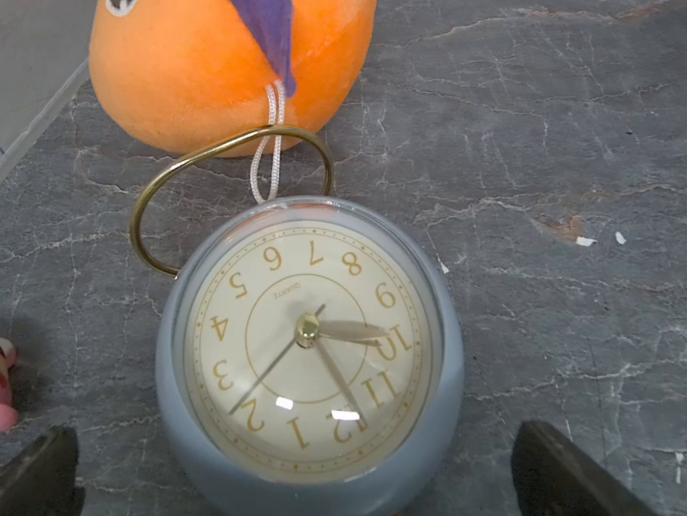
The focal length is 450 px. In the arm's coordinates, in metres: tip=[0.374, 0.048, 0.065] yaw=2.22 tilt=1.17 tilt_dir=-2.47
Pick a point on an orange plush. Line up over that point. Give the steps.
Orange plush: pixel (234, 13)
Where the gripper would land: (299, 470)
Error right in the picture ≈ -0.018 m
Error up in the picture ≈ 0.115 m
Picture right, in the arm's axes = (cos(yaw), sin(yaw)) = (cos(2.22), sin(2.22)) = (-0.605, 0.797)
Picture up, in the arm's axes = (-sin(yaw), cos(yaw)) = (-0.797, -0.605)
Move = error right × picture right + error up × picture up = -0.018 × (-0.605, 0.797) + 0.115 × (-0.797, -0.605) = (-0.081, -0.084) m
New position = tip + move = (0.374, 0.048) + (-0.081, -0.084) = (0.293, -0.036) m
Length of the move = √((-0.081)² + (-0.084)²) = 0.117 m
Already lined up (within 0.02 m)? 0.117 ≥ 0.02, so no
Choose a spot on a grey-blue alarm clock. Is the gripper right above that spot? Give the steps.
Grey-blue alarm clock: pixel (310, 364)
Where the gripper would land: (299, 470)
Error right in the picture ≈ 0.003 m
Error up in the picture ≈ 0.023 m
Picture right, in the arm's axes = (cos(yaw), sin(yaw)) = (cos(2.22), sin(2.22)) = (-0.605, 0.797)
Picture up, in the arm's axes = (-sin(yaw), cos(yaw)) = (-0.797, -0.605)
Move = error right × picture right + error up × picture up = 0.003 × (-0.605, 0.797) + 0.023 × (-0.797, -0.605) = (-0.020, -0.012) m
New position = tip + move = (0.374, 0.048) + (-0.020, -0.012) = (0.354, 0.036) m
Length of the move = √((-0.020)² + (-0.012)²) = 0.023 m
Lined up (within 0.02 m)? 0.023 ≥ 0.02, so no
